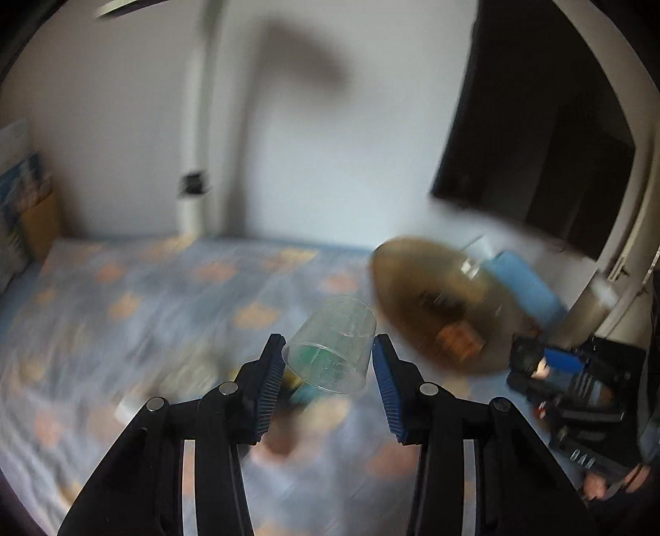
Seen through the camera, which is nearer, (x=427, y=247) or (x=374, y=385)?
(x=374, y=385)

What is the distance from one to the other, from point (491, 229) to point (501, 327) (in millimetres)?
289

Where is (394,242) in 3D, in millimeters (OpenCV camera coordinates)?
(106, -52, 387)

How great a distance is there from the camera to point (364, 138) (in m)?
0.362

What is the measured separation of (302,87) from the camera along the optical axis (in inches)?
11.69

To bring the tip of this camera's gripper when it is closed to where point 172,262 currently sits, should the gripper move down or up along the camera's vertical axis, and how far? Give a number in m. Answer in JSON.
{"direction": "up", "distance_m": 0.053}

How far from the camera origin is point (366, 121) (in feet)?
1.128

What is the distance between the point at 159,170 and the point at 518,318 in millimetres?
630

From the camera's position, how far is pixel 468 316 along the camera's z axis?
1.267 feet

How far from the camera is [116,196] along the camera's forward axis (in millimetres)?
330

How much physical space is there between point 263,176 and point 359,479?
1.393ft

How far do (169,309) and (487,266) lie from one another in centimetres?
56.0

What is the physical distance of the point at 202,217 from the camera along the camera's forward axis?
0.319 metres

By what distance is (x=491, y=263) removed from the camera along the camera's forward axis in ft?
1.479

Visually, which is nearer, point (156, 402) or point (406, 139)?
point (156, 402)

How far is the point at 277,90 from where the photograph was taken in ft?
0.967

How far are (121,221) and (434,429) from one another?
0.543 m

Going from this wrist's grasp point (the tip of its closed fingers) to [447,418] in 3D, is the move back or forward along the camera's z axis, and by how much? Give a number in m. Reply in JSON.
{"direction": "back", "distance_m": 0.069}

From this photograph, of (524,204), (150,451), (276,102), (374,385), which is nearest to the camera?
(150,451)

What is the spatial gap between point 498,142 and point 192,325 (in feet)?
1.633

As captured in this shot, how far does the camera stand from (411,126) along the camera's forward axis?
35.2 centimetres

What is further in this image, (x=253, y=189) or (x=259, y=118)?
(x=253, y=189)

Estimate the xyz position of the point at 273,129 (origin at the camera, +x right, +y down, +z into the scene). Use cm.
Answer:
(-8.1, -22.1, 33.3)

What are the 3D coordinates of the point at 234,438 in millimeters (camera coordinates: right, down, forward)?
(-28, 50, 62)

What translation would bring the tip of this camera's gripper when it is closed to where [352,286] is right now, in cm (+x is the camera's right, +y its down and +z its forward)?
(4.0, -1.7, 26.1)

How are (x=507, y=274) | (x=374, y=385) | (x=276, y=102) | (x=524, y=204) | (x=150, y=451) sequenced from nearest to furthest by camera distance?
(x=150, y=451), (x=374, y=385), (x=276, y=102), (x=524, y=204), (x=507, y=274)

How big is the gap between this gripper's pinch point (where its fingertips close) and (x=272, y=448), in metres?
0.146
